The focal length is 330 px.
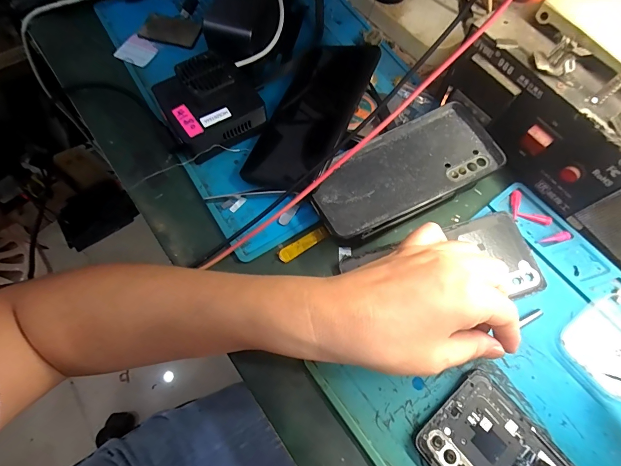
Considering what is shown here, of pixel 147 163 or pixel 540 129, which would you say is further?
pixel 147 163

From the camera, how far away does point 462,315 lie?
7.21 inches

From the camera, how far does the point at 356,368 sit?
0.798ft

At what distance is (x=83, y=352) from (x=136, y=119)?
19.6 cm

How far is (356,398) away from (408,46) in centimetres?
34.7

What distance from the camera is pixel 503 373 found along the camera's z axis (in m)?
0.25

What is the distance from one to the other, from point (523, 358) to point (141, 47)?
44.4 cm

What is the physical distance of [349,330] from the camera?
179mm

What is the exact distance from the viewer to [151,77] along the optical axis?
0.33m

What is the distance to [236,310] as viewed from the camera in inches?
7.58

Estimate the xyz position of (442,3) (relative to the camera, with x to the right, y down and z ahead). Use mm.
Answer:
(144, -250, 365)

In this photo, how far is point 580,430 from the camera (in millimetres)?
235

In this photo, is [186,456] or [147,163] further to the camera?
[186,456]

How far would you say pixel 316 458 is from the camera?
0.22 meters

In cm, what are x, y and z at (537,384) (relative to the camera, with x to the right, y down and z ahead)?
(16.6, 11.1, 24.5)

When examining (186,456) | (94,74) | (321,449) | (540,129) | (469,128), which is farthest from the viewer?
(186,456)

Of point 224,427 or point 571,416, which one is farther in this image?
point 224,427

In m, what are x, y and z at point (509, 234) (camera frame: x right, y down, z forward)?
(0.168, 0.001, 0.283)

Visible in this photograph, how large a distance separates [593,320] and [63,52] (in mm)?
539

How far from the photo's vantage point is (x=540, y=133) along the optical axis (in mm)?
260

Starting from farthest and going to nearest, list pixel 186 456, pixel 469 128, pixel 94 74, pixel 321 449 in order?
pixel 186 456
pixel 94 74
pixel 469 128
pixel 321 449

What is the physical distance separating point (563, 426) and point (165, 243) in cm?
32.6

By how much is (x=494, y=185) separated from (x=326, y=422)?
0.25m
